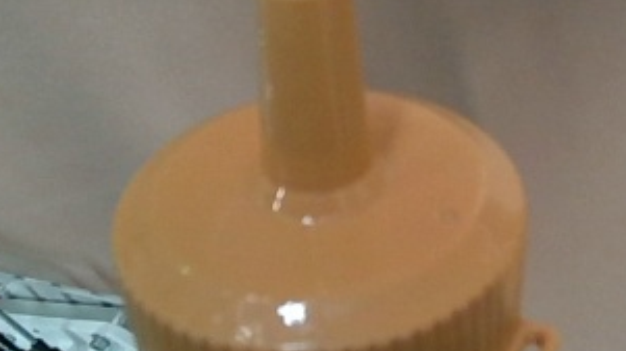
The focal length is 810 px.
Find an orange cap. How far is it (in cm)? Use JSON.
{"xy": [323, 241], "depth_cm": 8.9}
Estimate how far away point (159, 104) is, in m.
0.395
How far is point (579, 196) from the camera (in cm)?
34.7
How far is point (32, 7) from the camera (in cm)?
37.0
